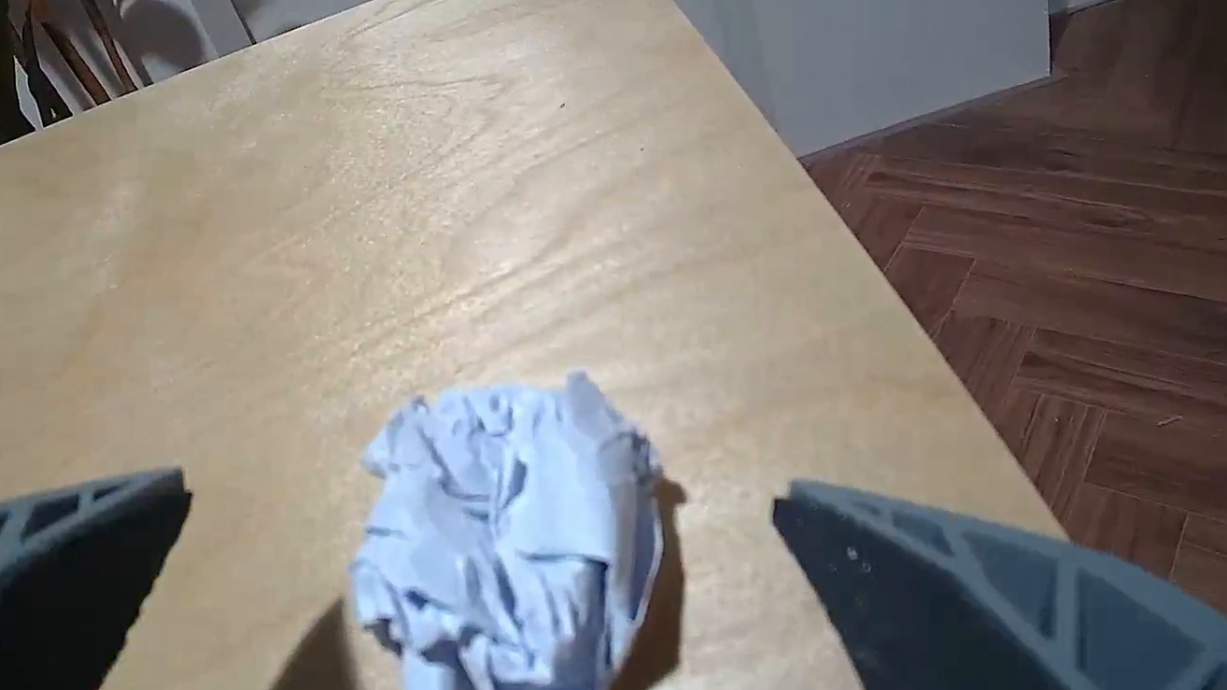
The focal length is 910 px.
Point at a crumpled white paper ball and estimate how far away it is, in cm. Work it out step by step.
Position in the image: (507, 567)
Endpoints: (352, 601), (660, 560)
Apparent size = sqrt((660 - 352)^2 + (601 - 560)^2) = 311 px
Real size: about 3.9 cm
Distance = focal length * real size / apparent size = 910 * 3.9 / 311 = 11.4 cm
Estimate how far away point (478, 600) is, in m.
0.103
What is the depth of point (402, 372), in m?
0.183
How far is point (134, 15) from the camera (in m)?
1.343
